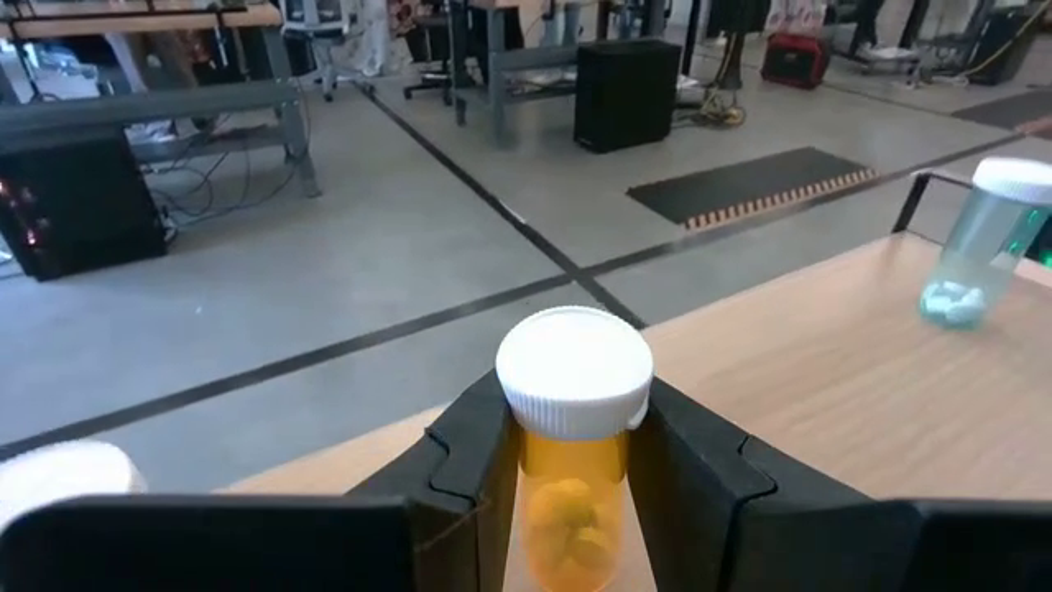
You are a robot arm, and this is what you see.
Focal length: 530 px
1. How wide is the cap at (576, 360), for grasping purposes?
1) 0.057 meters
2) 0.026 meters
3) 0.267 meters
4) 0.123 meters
2) 0.026 meters
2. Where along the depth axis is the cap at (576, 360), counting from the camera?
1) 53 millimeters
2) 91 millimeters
2) 91 millimeters
